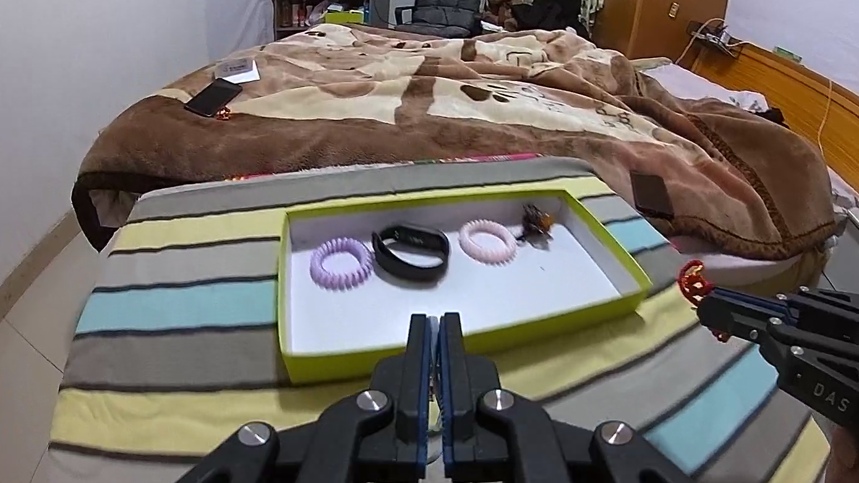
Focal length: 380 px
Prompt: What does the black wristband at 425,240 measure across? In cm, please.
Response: Close to 6.6cm.

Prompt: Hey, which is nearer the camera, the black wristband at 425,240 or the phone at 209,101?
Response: I'd say the black wristband.

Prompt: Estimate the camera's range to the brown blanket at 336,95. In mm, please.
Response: That's 817mm.

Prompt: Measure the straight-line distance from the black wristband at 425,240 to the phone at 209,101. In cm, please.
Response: Somewhere around 69.2cm.

